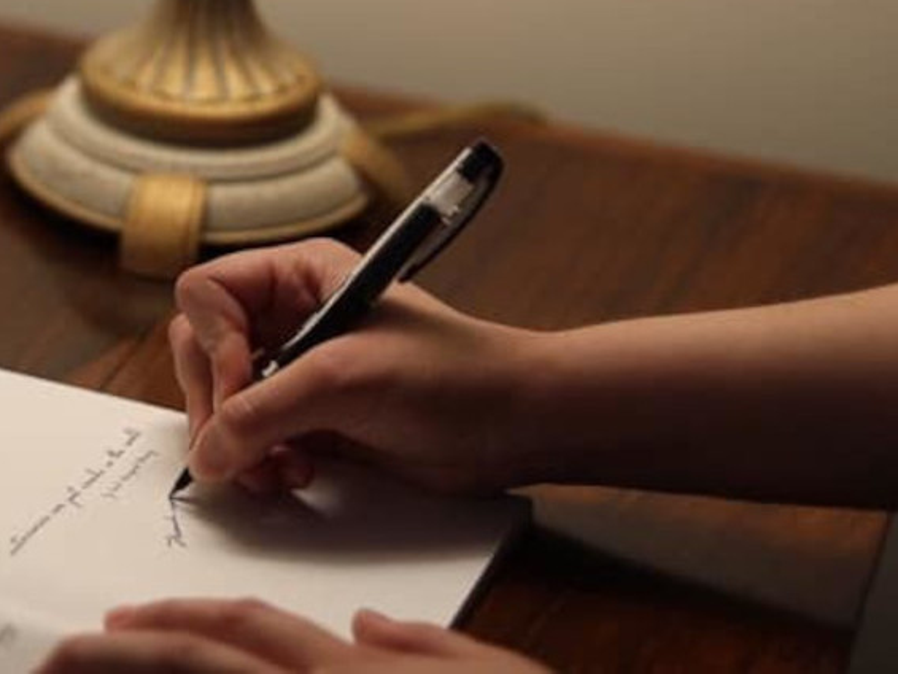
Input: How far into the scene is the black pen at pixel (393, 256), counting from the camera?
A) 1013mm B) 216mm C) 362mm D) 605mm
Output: A
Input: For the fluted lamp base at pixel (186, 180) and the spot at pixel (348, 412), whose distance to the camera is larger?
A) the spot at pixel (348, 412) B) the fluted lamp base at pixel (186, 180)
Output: B
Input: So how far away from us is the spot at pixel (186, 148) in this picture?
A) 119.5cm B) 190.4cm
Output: A
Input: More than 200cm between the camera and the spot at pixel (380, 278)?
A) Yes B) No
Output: B
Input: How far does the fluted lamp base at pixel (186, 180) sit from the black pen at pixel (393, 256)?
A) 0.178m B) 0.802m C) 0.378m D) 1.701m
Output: A
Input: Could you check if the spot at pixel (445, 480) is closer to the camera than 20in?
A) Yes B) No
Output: B
